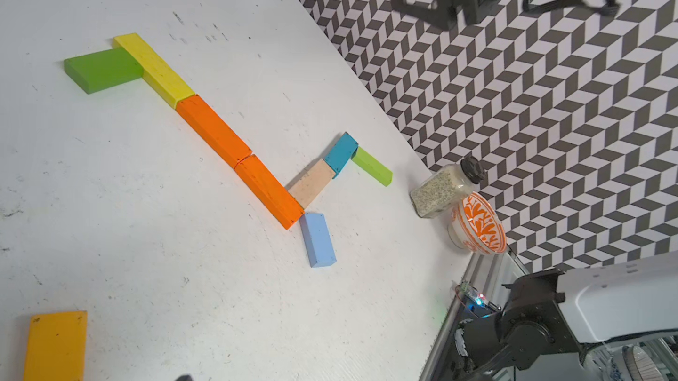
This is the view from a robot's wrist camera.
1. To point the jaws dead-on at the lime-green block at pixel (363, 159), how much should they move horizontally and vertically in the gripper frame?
right: 7.8cm; down: 8.9cm
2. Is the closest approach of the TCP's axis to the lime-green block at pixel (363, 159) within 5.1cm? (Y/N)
N
